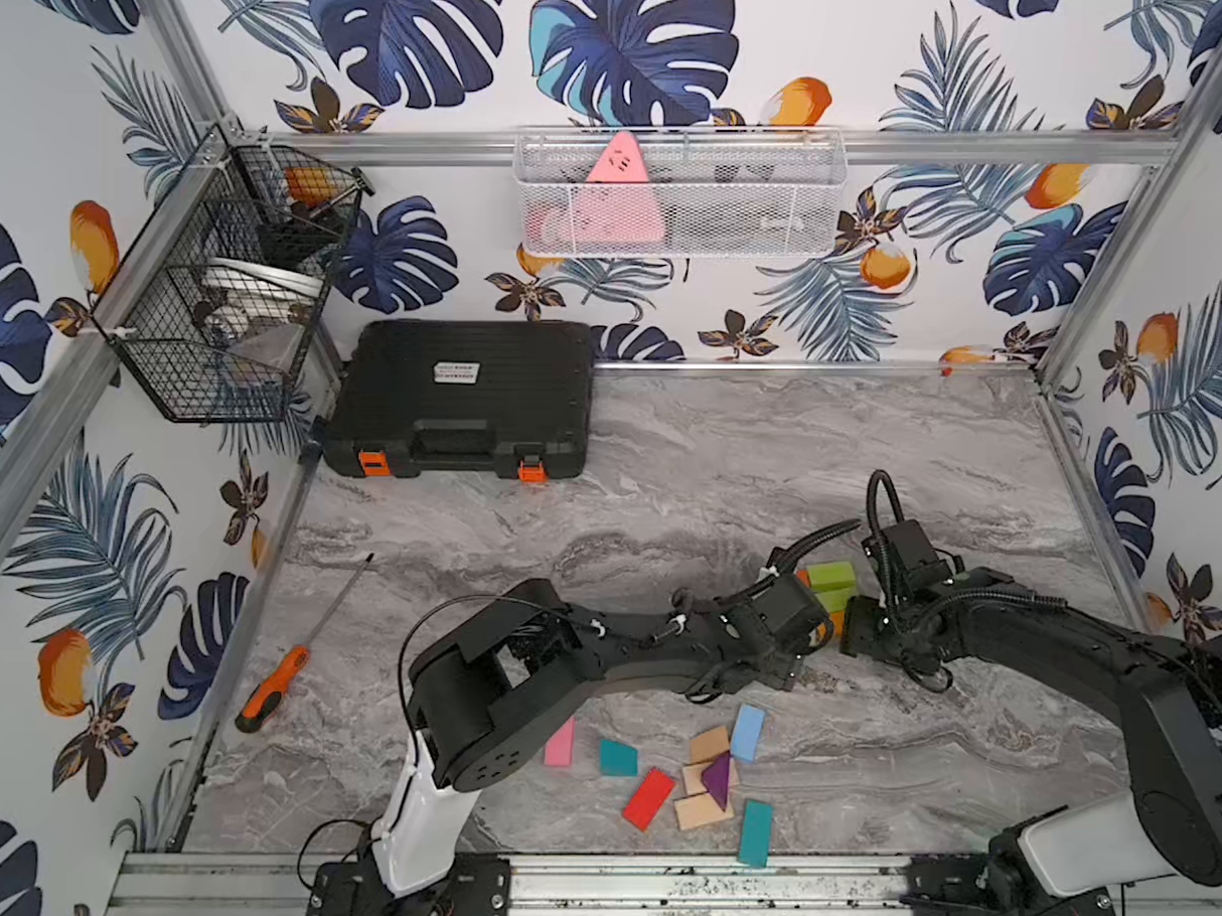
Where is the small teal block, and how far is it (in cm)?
(618, 758), 85.7 cm
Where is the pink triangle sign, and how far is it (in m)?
(618, 205), 0.882 m
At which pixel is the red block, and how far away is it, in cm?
(646, 800), 82.3 cm
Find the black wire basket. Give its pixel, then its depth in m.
(252, 237), 0.958 m
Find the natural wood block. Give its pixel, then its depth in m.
(698, 810), 0.811 m
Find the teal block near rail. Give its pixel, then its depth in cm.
(753, 844), 79.5 cm
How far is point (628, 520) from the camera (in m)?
1.059
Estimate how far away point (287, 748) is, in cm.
86.0
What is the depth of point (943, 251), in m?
1.106
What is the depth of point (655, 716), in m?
0.886
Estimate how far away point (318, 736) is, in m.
0.871
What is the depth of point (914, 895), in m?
0.760
